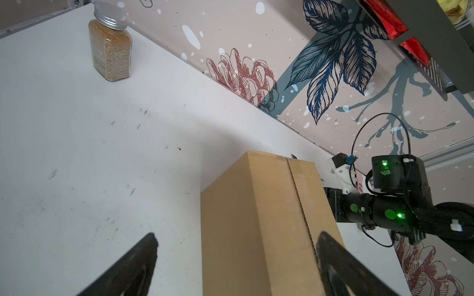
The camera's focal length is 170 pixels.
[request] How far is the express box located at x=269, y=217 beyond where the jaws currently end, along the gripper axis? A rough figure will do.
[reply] 7 centimeters
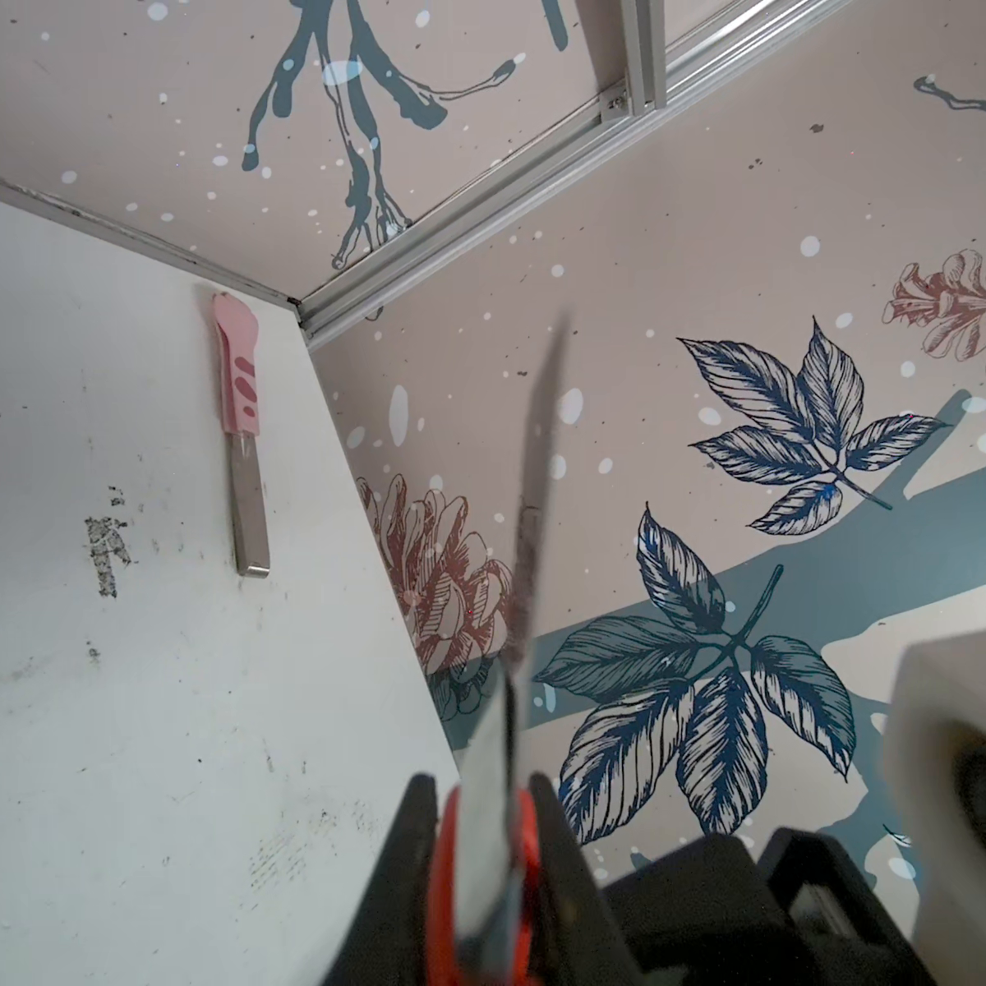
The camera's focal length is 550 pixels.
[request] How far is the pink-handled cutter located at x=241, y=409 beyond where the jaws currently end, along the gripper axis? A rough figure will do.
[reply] 36 centimeters
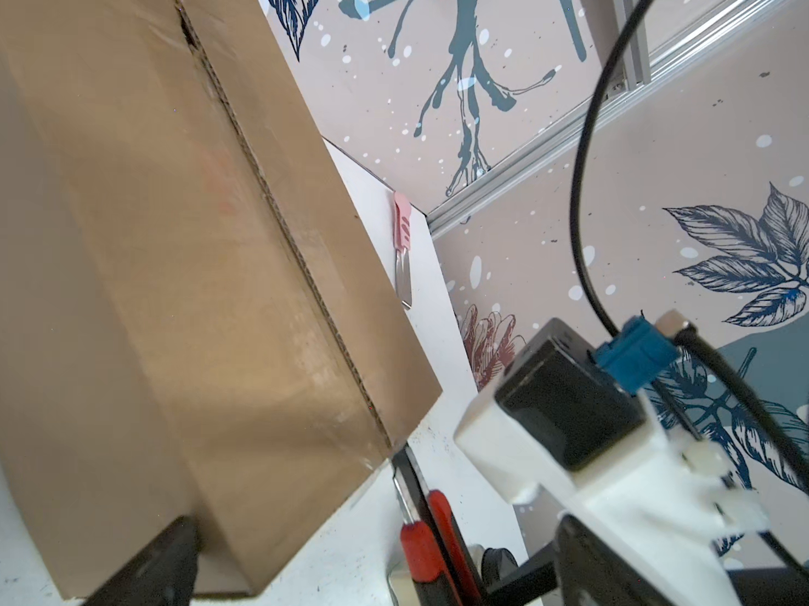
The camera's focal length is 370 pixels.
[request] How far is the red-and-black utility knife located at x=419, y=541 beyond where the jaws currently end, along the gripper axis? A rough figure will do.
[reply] 3 centimeters
